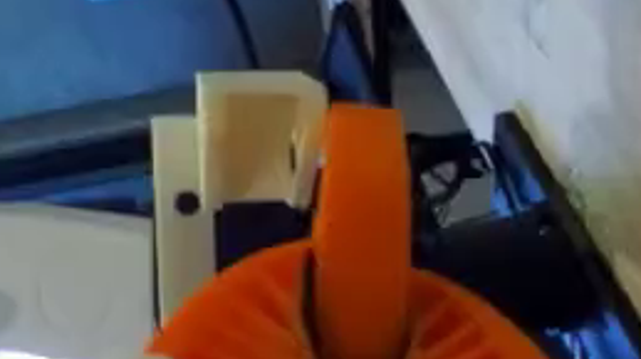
The 3D distance between the surface at (55, 40) and the surface at (194, 238) comes to 335.1 centimetres.
The z-distance from the camera to the surface at (194, 238) is 31.0 centimetres.
When the surface at (605, 75) and the surface at (55, 40) are compared by camera distance, the farther is the surface at (55, 40).
The estimated depth of the surface at (481, 251) from the camera is 46.1 centimetres.
The camera is separated from the surface at (112, 125) by 371.7 centimetres.
The picture puts the surface at (58, 162) at a depth of 373.1 centimetres.
